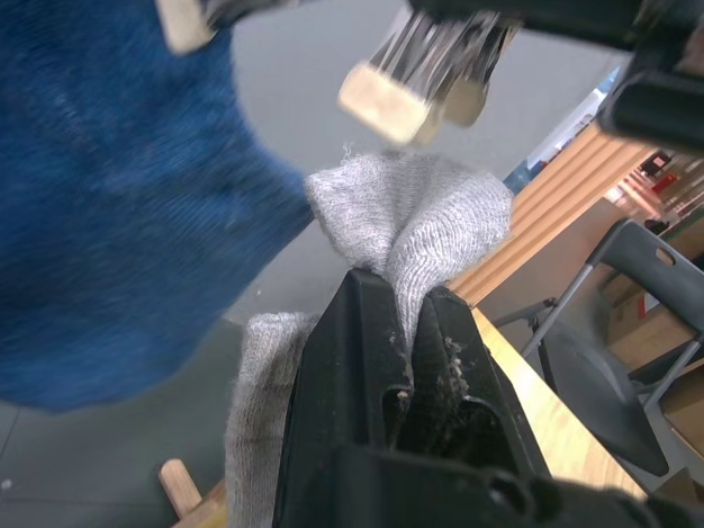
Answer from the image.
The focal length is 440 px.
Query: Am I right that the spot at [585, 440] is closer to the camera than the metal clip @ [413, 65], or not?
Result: nope
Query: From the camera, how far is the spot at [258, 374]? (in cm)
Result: 8.9 centimeters
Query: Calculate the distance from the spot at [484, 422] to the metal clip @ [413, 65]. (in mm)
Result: 76 millimeters
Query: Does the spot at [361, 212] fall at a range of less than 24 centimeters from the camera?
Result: yep
